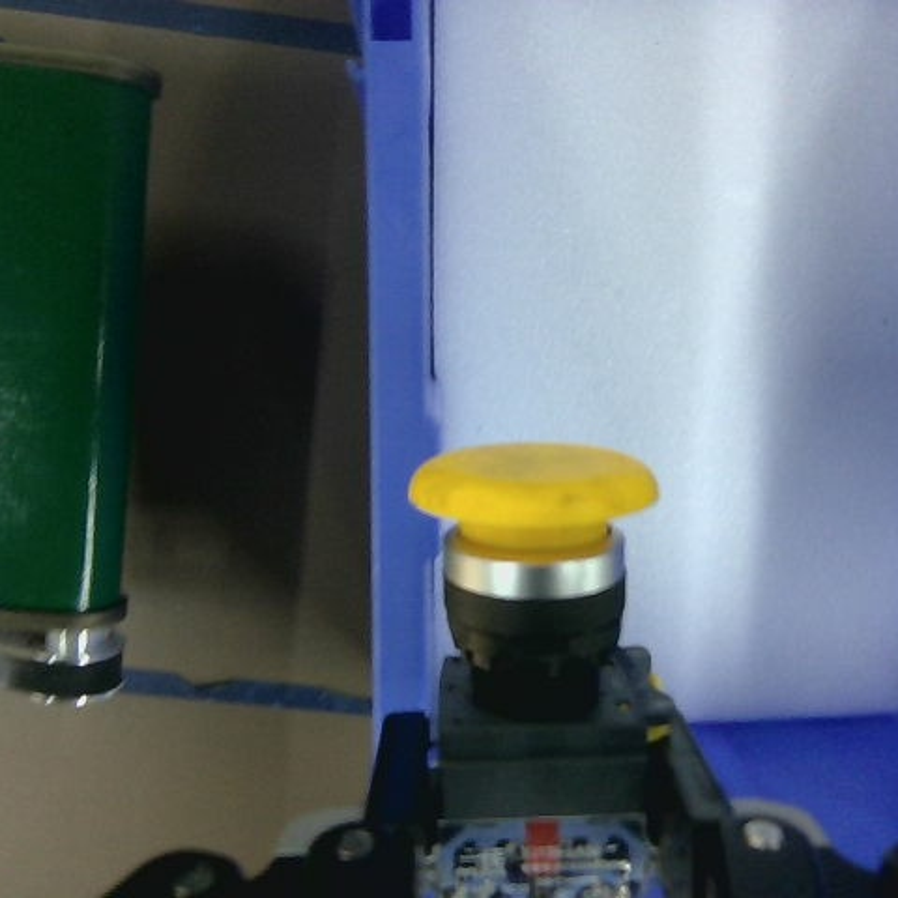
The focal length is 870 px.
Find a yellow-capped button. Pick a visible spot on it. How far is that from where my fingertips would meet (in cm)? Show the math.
Where the fingertips would meet: at (531, 762), depth ≈ 16.0 cm
Yellow-capped button: at (521, 496), depth ≈ 13.6 cm
Forward = object depth − fingertip depth = 13.6 − 16.0 = -2.4 cm
Right of the fingertips ≈ -0.3 cm
Down from the fingertips ≈ -5.0 cm
Straight-line distance = √(forward² + right² + down²) = √((-2.4)² + (-0.3)² + (-5.0)²) = 5.6 cm
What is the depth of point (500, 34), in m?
0.277
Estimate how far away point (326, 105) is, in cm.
30.5
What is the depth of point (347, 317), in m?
0.315
